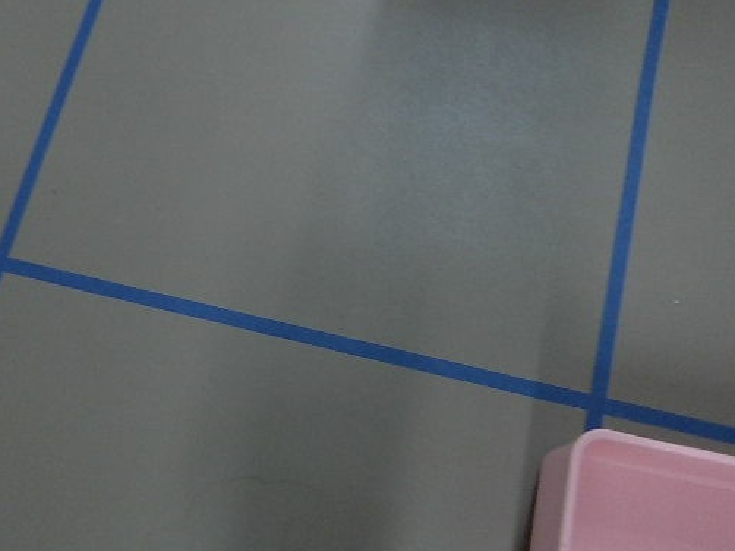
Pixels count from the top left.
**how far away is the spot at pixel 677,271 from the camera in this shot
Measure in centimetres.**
43.7 cm

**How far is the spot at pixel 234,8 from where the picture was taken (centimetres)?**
49.2 cm

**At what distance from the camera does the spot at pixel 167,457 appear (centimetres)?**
42.0 cm

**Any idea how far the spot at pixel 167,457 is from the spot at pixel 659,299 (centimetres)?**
32.5 cm

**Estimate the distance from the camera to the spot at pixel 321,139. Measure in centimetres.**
46.5 cm

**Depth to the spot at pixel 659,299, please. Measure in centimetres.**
43.3 cm

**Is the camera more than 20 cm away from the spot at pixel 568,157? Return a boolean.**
true

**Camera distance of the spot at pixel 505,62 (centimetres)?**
47.4 cm

